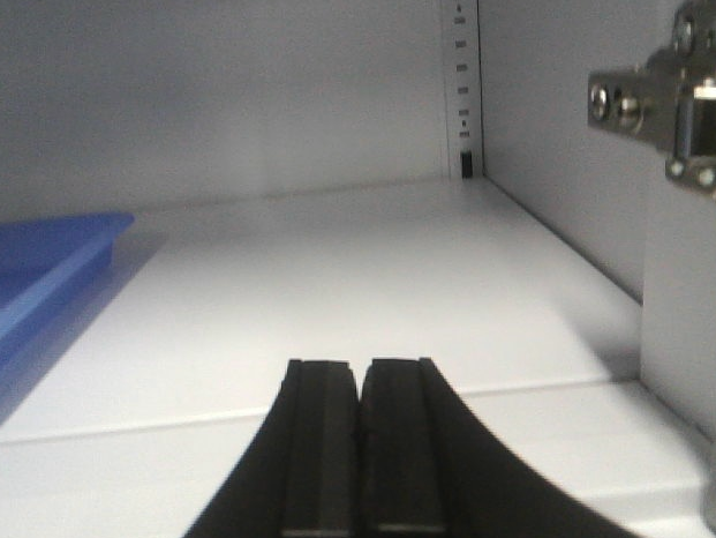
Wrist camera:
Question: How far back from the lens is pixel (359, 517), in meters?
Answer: 0.076 meters

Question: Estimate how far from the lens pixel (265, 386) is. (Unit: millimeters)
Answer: 229 millimeters

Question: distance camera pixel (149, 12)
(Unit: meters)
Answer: 0.489 meters

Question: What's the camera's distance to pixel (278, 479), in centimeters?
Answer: 8.1 centimeters

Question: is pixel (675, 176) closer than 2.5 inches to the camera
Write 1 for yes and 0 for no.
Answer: 0

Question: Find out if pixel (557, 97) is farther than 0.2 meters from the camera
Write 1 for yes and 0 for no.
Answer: 1

